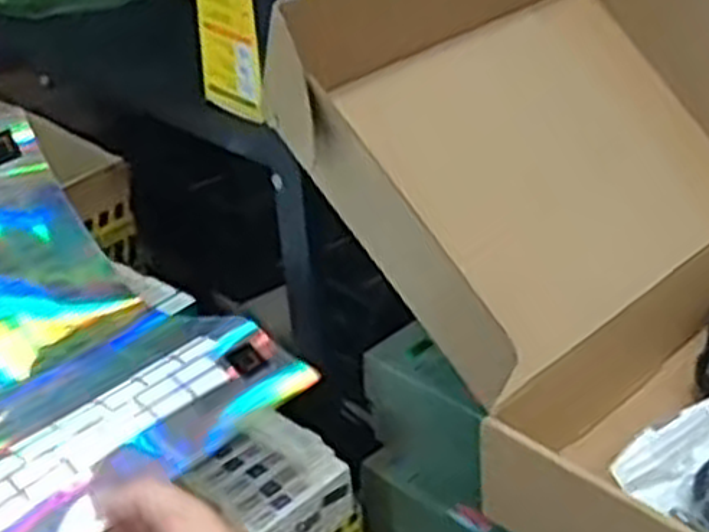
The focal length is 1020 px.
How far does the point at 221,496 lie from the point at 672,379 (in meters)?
0.310

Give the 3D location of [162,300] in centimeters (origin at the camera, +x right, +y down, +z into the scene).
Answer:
(-14.1, 2.6, 75.7)

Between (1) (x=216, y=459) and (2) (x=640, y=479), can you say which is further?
(1) (x=216, y=459)

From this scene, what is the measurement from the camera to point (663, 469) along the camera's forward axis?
1.828 feet

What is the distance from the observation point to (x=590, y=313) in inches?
27.16

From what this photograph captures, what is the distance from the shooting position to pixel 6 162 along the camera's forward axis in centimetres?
74.5

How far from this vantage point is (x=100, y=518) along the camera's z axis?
529 millimetres

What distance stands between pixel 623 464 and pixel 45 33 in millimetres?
665

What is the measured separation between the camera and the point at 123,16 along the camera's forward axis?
98.6 centimetres

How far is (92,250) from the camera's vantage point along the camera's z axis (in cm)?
74.2

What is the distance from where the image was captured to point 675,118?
2.351 feet

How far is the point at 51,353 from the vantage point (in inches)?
26.15

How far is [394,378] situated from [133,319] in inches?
7.20

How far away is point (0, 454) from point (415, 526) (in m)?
0.297

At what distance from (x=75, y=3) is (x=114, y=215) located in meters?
0.258

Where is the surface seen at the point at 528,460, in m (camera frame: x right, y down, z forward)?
(0.088, 0.098, 0.509)

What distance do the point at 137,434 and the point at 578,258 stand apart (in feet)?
1.045

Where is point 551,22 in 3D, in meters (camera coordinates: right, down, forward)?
(0.140, -0.171, 0.731)

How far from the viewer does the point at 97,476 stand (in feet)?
1.767
